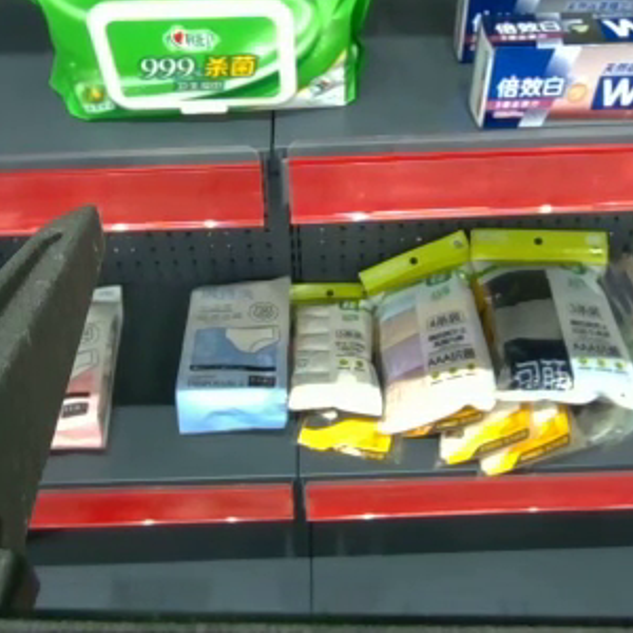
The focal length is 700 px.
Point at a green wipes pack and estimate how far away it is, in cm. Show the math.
Location: (193, 22)
Opposite edges: (48, 27), (366, 7)
Apparent size = sqrt((366 - 48)^2 + (27 - 7)^2) = 319 px
Real size ≈ 18.4 cm
Distance = focal length * real size / apparent size = 700 * 18.4 / 319 = 40.4 cm
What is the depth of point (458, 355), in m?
0.73
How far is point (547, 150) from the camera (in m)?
0.42
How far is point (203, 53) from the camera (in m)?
0.41
